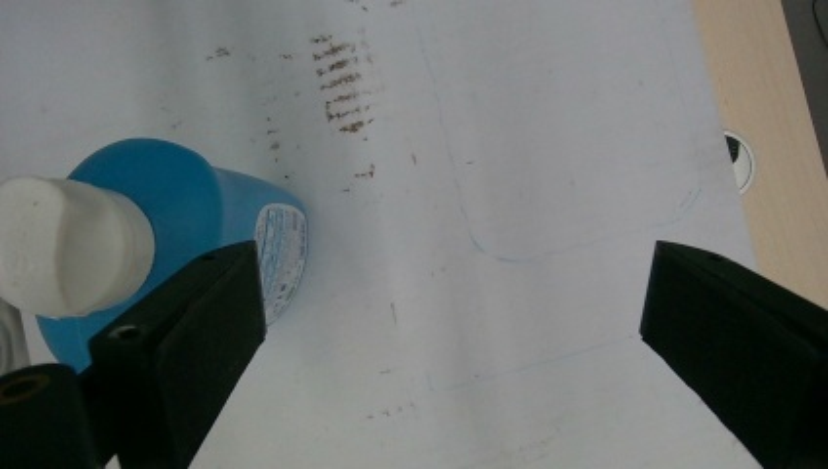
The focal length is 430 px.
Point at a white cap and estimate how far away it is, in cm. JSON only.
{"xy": [77, 229], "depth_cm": 9.3}
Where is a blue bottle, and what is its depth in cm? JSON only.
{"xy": [207, 206], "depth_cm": 13.0}
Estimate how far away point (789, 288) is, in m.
0.328
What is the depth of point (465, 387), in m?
0.291
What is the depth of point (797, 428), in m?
0.063
